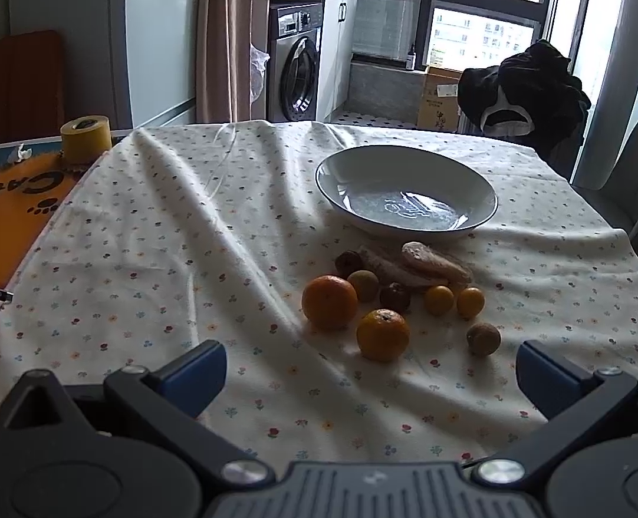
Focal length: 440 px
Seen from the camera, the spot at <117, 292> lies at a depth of 0.366 m.
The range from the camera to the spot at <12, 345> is 0.300 m.
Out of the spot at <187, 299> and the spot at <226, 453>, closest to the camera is the spot at <226, 453>.
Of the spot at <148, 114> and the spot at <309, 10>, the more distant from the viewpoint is the spot at <309, 10>.
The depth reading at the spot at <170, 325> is 0.342 m.
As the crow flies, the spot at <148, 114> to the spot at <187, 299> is 0.958 m.
